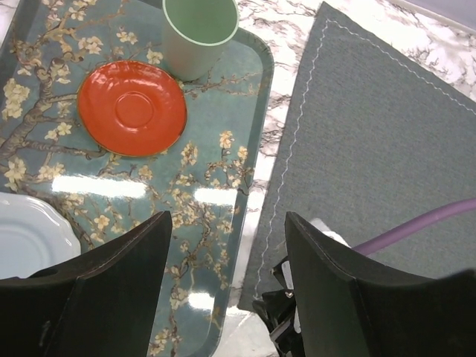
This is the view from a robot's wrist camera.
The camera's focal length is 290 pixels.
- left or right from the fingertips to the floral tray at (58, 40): left
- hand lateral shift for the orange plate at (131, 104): 12 cm to the left
